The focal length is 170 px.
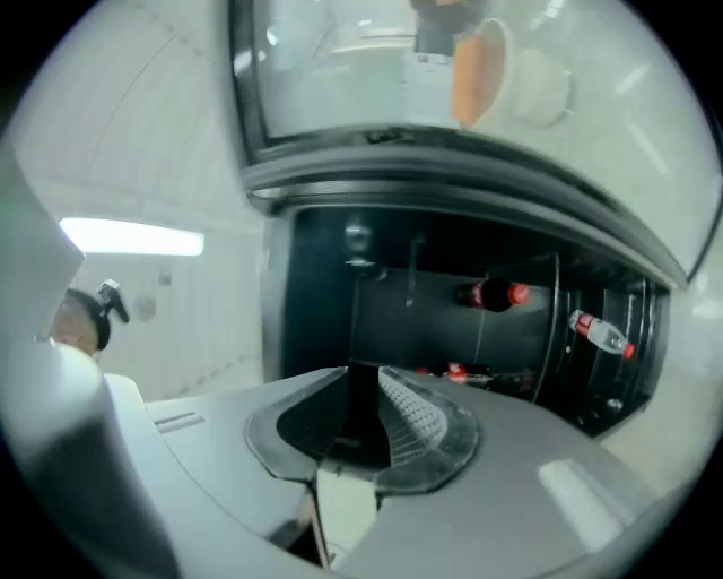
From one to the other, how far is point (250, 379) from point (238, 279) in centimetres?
135.3

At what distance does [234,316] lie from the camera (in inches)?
77.85

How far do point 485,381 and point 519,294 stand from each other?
0.196 m

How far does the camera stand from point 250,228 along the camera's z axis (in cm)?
183.4

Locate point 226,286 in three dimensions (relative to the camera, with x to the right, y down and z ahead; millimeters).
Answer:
(-1722, -30, 1812)

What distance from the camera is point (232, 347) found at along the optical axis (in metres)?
1.946

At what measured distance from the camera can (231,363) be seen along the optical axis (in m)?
1.914

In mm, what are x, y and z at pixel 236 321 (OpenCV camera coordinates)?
(-1749, 451, 2020)

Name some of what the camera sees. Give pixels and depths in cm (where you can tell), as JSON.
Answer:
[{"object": "bottles", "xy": [494, 295], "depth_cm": 25.5}, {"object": "shelf", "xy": [556, 321]}]

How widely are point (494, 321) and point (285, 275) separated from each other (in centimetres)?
46.5

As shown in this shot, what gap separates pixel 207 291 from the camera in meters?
1.540

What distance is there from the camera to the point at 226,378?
5.601ft

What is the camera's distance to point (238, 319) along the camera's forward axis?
81.06 inches

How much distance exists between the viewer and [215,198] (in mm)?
1425

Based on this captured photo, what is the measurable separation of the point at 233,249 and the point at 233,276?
350 mm
